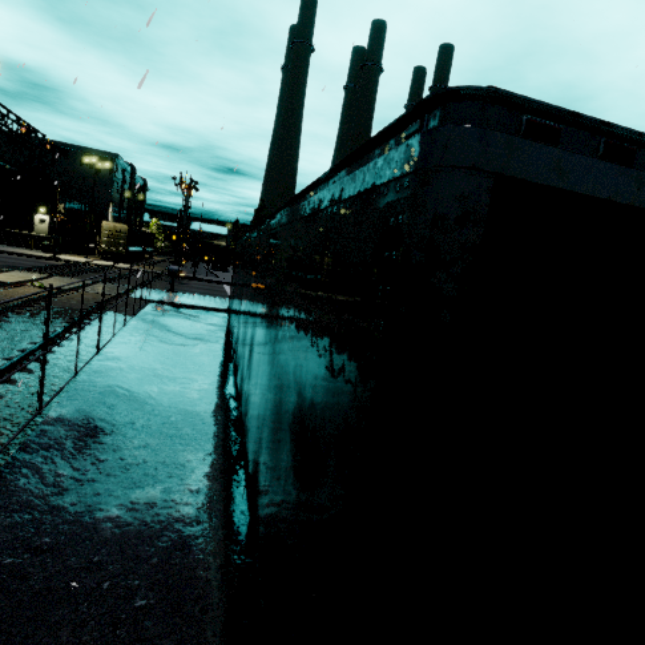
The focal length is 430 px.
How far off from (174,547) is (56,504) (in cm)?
172

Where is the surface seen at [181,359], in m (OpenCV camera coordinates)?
(-4.37, 1.14, 13.14)

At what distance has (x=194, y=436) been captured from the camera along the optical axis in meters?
7.98

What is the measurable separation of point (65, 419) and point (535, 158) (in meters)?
8.15

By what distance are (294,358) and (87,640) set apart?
10.6 feet

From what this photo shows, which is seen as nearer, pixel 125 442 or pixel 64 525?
pixel 64 525

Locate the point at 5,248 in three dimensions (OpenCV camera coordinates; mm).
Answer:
(-30435, -7156, 40797)

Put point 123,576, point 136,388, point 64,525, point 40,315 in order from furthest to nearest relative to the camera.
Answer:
point 40,315 → point 136,388 → point 64,525 → point 123,576

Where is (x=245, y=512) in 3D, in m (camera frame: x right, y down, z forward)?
(-1.07, 2.62, 5.90)

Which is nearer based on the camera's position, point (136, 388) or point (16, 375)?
point (16, 375)

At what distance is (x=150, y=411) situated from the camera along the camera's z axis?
8.66 metres

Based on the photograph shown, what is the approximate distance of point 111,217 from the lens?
73221mm

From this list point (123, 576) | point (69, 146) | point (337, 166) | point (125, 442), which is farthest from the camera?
point (69, 146)

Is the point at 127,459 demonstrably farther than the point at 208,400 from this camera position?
No

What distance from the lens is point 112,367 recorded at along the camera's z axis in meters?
10.2

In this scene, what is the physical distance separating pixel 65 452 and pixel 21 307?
1032 centimetres

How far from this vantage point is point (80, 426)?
7.30 metres

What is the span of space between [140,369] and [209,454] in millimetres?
4416

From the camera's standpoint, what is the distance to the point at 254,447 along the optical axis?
164 inches

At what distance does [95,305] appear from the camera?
16.1 meters

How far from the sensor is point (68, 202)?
182 feet

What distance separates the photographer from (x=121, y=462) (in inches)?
263

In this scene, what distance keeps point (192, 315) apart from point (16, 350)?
36.6ft
